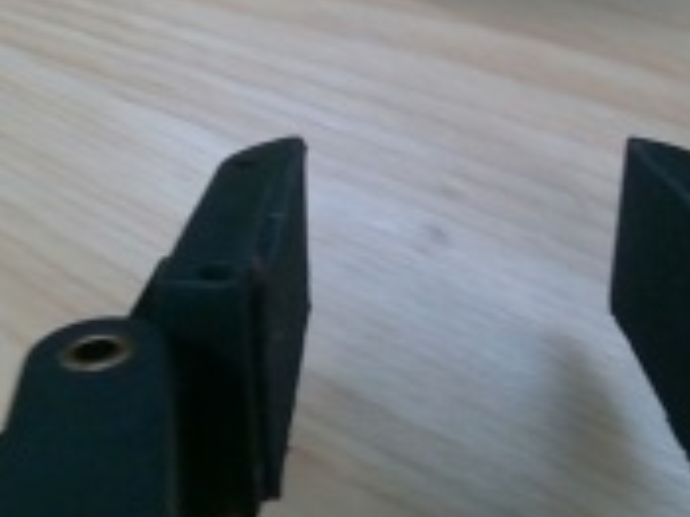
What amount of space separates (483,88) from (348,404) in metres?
0.057

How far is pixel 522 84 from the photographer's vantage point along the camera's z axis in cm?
14.0

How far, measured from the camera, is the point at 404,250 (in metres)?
0.128

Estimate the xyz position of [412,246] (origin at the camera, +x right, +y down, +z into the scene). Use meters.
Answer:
(0.010, -0.002, 0.128)

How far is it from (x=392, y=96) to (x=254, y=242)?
0.070m

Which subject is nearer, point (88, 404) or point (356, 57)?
point (88, 404)

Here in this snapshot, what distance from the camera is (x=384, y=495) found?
112 millimetres

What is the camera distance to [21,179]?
139 millimetres

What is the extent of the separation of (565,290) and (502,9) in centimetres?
5.5

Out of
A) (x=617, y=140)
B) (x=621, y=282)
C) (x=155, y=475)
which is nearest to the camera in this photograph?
(x=155, y=475)

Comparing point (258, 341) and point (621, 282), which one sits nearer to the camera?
point (258, 341)

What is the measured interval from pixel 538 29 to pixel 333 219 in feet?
0.168

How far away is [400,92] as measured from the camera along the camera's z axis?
14.1 cm

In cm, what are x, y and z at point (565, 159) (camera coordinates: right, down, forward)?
(3.5, -1.6, 13.3)

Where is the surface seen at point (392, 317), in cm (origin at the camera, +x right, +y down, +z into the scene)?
(0.7, 0.8, 12.3)

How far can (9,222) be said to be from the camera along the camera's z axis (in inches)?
5.33

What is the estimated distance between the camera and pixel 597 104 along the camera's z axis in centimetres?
13.8

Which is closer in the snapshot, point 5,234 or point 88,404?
point 88,404

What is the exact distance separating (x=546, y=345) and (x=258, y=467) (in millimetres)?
55

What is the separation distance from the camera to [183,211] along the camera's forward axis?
134 millimetres

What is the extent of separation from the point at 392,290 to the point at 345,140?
2.8cm

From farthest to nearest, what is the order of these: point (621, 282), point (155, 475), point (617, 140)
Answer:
point (617, 140), point (621, 282), point (155, 475)

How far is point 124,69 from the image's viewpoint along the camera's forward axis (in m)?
0.148
